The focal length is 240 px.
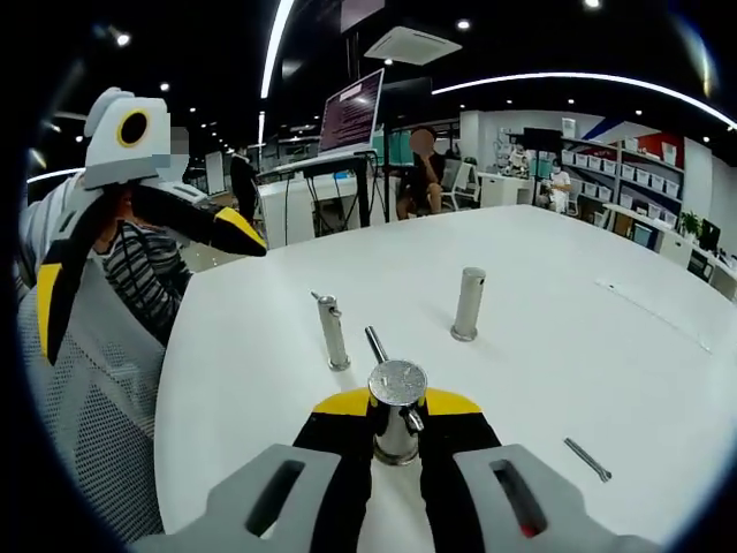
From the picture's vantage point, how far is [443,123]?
4.983m

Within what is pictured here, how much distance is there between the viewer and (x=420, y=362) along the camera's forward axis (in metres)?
0.189

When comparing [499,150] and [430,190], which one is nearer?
[430,190]

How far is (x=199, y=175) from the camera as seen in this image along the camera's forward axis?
3.933m

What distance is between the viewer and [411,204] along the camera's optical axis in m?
2.177

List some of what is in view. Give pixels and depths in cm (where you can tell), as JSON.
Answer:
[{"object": "upright metal pin", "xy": [397, 381], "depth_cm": 7.6}, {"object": "loose cotter pin", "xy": [587, 460]}]

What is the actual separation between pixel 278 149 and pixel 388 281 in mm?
5484

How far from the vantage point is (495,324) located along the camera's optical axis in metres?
0.224

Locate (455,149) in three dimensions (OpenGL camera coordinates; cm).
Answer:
(173.3, 321.5, -511.5)

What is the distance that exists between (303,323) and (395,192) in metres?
2.121

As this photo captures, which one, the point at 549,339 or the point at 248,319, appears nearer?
the point at 549,339

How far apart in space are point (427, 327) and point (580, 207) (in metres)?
5.291

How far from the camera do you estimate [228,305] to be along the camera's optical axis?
273 mm

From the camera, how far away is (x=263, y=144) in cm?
427.9

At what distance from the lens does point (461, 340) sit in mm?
208

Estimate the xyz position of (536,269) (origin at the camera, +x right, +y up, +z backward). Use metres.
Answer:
(0.239, 0.021, -0.331)

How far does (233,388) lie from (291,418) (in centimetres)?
6.3

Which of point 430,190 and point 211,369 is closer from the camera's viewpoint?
point 211,369
